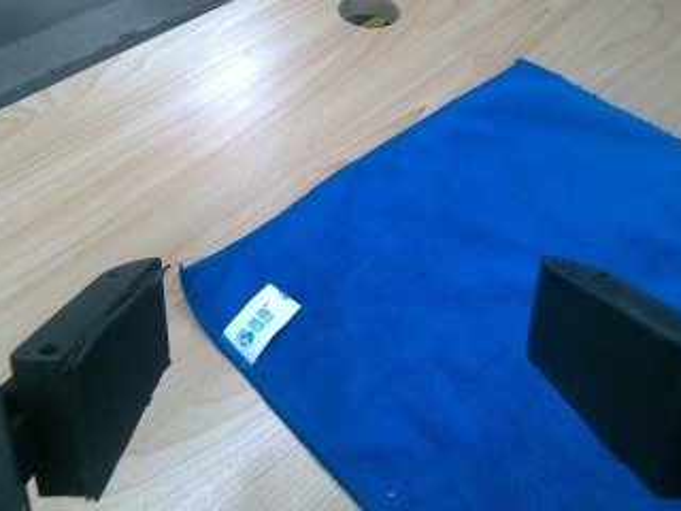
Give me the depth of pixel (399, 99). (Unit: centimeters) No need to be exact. about 31 centimeters
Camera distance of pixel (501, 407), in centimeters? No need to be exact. about 20 centimeters
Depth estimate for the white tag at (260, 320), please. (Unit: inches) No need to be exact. about 8 inches
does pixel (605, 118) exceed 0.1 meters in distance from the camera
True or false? true
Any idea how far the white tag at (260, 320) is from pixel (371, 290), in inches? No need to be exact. about 2 inches
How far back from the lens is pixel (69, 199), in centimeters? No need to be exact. about 25 centimeters
